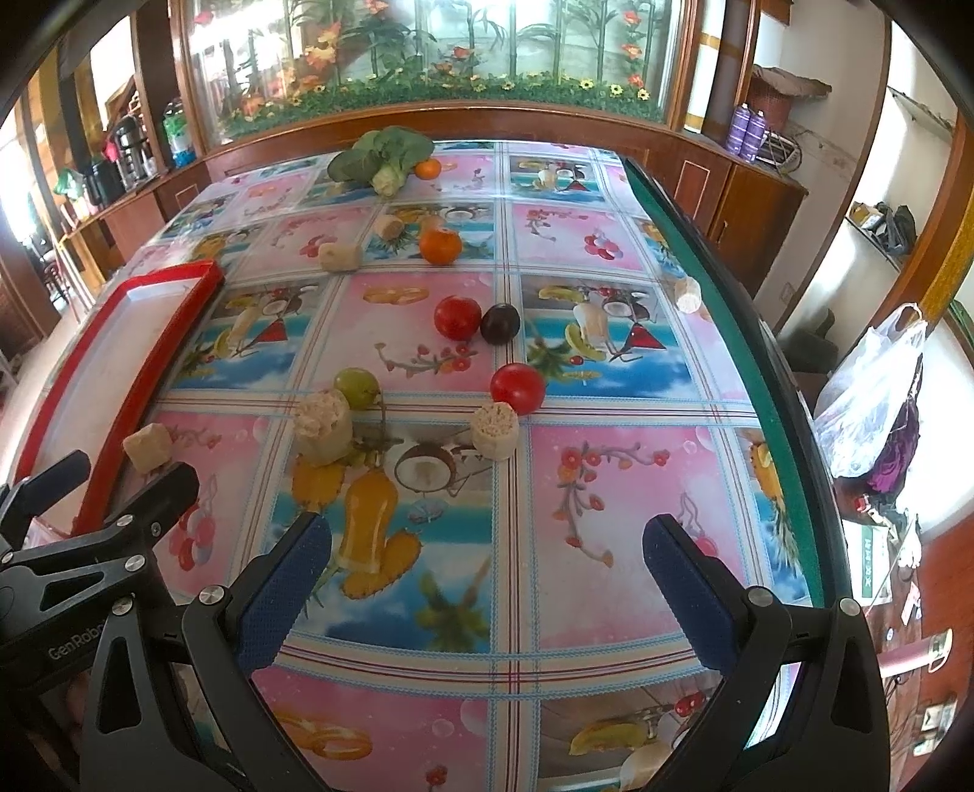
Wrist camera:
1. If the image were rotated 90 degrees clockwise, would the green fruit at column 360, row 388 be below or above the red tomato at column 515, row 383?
above
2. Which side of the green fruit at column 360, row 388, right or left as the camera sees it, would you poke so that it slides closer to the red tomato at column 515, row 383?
left
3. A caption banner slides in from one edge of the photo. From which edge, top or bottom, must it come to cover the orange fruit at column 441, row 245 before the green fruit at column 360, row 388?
top
